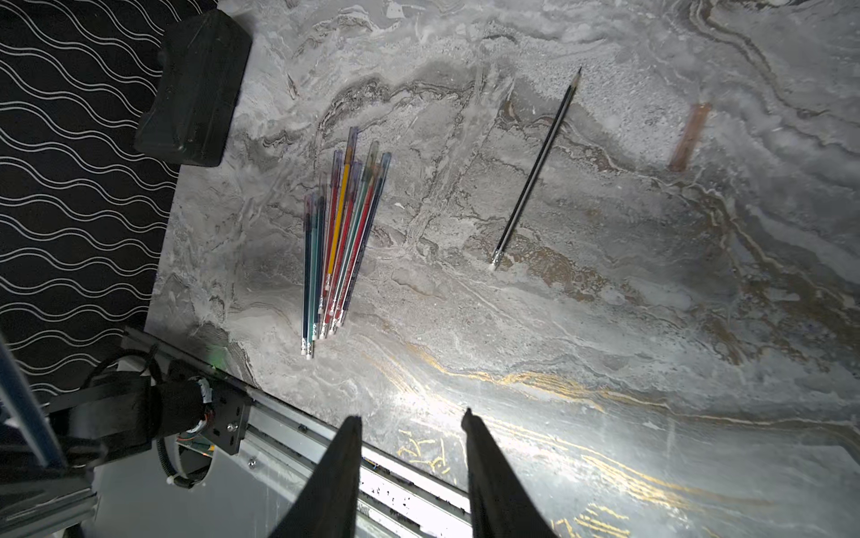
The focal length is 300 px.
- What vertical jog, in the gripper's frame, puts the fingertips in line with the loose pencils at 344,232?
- Down: 43 millimetres.
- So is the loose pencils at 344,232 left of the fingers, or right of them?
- Left.
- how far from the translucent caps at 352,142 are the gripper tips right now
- 357 millimetres.
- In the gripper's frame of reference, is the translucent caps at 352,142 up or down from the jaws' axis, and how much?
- Up: 45 millimetres.
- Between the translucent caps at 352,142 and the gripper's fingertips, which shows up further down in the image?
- The gripper's fingertips.
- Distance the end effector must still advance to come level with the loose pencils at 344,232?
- 279 millimetres.
